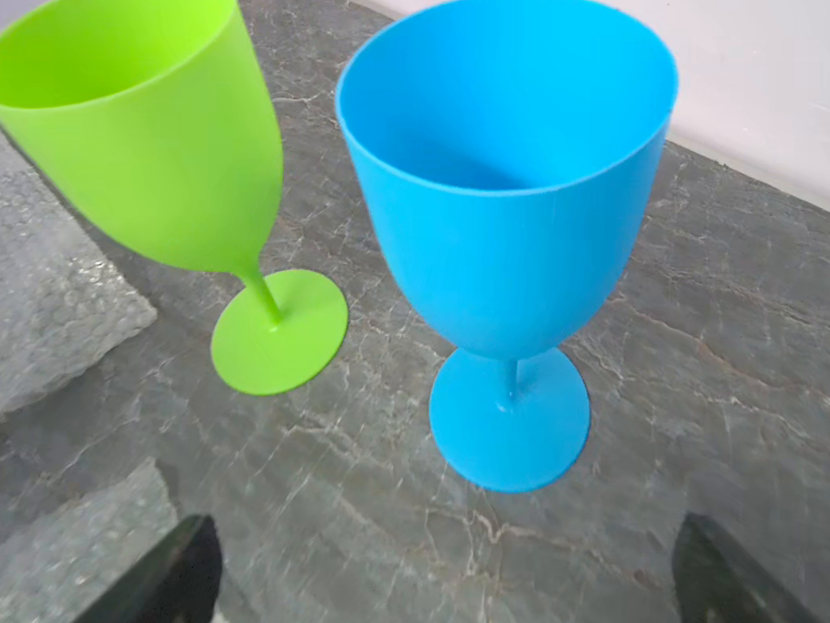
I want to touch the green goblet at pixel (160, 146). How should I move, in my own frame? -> Left 86 millimeters, then up 41 millimeters, then forward 95 millimeters
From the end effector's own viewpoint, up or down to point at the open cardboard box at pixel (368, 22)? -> Not in the image
